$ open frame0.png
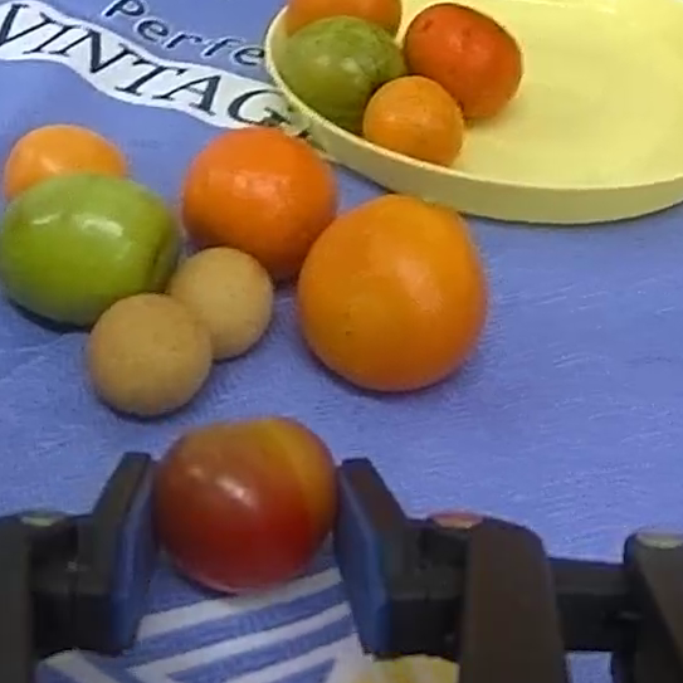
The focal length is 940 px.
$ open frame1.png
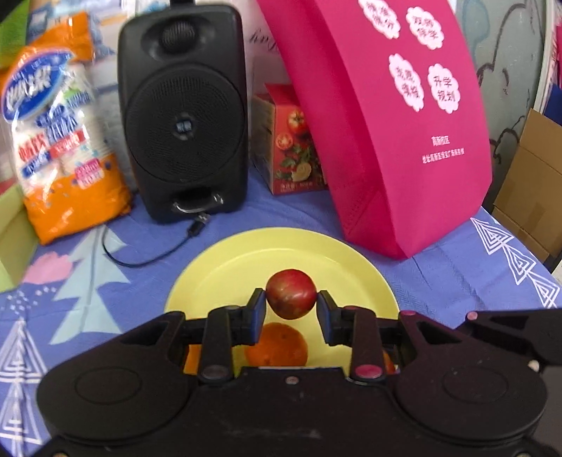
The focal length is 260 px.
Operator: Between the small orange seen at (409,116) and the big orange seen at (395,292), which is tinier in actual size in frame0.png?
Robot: small orange
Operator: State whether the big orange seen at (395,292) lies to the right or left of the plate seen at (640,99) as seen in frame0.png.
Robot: left
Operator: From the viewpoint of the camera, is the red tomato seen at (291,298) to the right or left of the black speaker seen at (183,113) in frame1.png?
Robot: right
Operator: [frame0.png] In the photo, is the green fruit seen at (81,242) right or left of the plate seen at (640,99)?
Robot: left
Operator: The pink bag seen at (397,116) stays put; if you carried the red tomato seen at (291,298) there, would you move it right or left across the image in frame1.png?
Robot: right
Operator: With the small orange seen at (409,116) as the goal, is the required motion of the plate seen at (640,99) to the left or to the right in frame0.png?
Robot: left
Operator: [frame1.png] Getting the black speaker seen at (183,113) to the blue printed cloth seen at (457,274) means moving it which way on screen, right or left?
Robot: right
